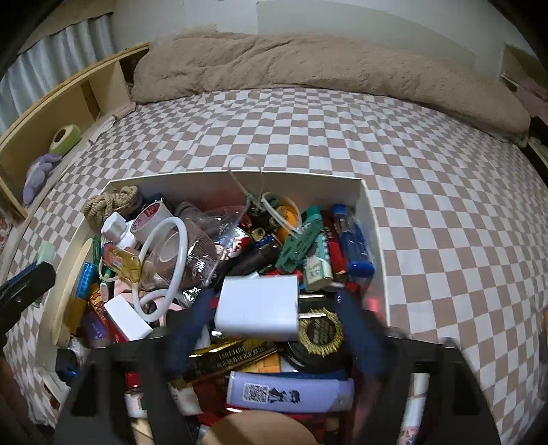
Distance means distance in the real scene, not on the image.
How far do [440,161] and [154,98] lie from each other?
99.9cm

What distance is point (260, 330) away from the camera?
0.087 meters

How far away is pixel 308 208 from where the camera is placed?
0.637 ft

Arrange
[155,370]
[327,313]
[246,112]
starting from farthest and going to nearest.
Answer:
[246,112], [327,313], [155,370]

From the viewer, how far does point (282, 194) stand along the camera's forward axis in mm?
194

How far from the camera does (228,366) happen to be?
0.361 feet

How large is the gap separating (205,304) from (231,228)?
66 millimetres

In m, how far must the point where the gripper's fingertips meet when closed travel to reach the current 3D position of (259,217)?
0.079

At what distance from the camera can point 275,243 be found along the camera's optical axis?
16.4cm

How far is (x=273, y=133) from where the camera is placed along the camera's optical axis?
419 mm

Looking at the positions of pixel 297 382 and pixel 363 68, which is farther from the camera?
pixel 363 68

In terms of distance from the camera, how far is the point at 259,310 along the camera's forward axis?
0.301 ft

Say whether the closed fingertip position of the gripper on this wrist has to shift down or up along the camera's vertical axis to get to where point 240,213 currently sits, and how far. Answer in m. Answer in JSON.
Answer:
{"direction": "up", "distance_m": 0.053}

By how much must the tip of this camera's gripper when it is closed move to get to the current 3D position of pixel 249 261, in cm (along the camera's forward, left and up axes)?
(2.8, 2.1, 1.7)

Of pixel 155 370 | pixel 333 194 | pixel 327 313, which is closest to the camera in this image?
pixel 155 370

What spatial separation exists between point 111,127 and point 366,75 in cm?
95.8

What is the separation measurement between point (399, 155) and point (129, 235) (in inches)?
18.80

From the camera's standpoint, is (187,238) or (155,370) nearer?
(155,370)

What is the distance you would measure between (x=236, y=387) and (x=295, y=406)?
3.6 cm

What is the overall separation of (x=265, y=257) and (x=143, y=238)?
11.2 cm

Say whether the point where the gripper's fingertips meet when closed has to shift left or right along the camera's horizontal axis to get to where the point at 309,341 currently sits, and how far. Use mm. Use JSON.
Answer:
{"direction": "right", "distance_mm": 19}

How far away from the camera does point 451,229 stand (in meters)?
0.257

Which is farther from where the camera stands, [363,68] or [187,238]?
[363,68]

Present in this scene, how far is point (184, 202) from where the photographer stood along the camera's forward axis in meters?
0.213

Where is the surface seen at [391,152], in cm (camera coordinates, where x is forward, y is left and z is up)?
(37.2, -24.3, 17.5)

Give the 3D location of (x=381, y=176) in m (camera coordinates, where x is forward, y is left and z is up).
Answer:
(0.330, -0.186, 0.103)

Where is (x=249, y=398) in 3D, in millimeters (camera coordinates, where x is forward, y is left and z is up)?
(94, 15, -94)
